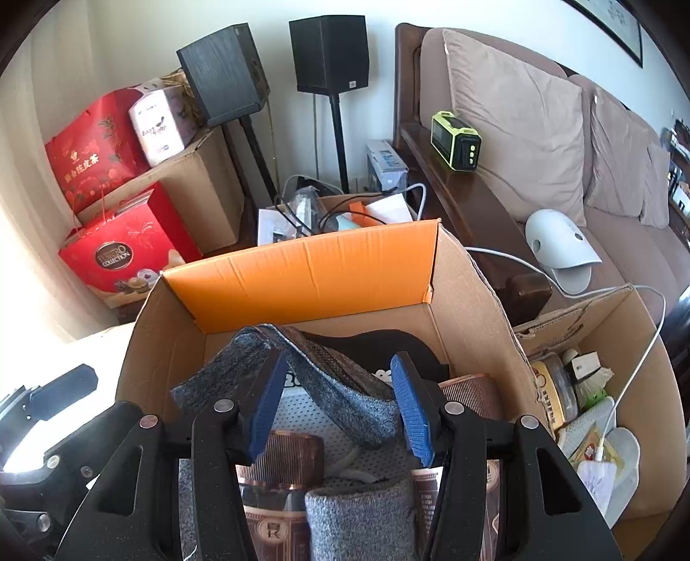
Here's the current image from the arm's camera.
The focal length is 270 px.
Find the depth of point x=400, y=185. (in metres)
roughly 0.657 m
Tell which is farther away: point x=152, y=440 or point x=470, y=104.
point x=470, y=104
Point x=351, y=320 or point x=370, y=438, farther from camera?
point x=351, y=320
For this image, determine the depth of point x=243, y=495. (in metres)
roughly 0.102 m
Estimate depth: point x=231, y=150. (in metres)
roughly 0.660 m
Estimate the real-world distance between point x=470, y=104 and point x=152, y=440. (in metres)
roughly 0.734 m
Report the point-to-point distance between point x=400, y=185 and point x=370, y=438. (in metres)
roughly 0.643 m
